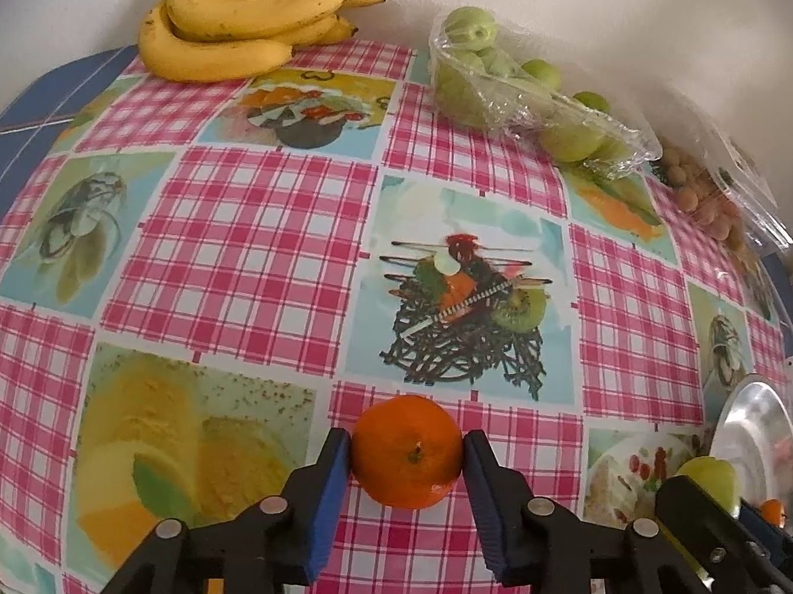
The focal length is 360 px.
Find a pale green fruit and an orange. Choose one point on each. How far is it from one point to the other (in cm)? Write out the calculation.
Pale green fruit: at (550, 78), depth ≈ 22.2 cm
Orange: at (404, 442), depth ≈ 10.6 cm
Gap in the image plane ≈ 28.1 cm
Depth gap = 22.2 − 10.6 = 11.6 cm
Straight-line distance = √(gap in the image plane² + depth gap²) = √(28.1² + 11.6²) = 30.4 cm
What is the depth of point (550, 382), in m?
0.163
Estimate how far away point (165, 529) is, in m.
0.063
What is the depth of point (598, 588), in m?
0.129
